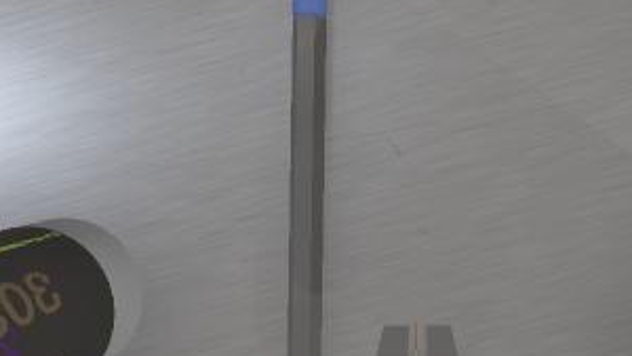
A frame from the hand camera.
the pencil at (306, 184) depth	16.9 centimetres
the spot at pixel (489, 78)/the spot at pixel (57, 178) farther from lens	the spot at pixel (57, 178)
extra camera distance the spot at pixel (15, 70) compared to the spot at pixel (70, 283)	3.1 centimetres
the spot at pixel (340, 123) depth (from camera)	17.4 centimetres
